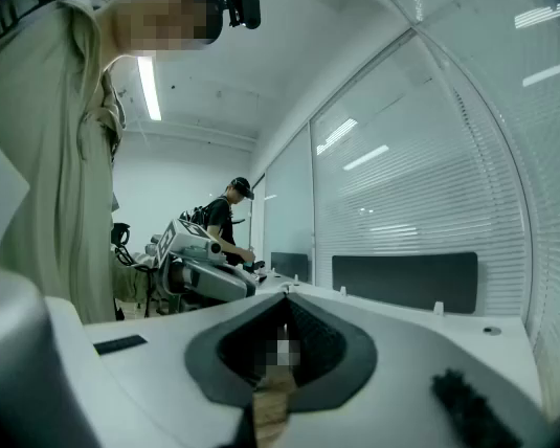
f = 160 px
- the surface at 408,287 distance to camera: 0.6 m
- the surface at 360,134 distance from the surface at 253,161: 2.2 m
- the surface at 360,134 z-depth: 0.8 m
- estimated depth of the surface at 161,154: 2.3 m
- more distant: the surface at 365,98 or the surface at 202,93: the surface at 202,93
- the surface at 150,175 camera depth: 2.2 m
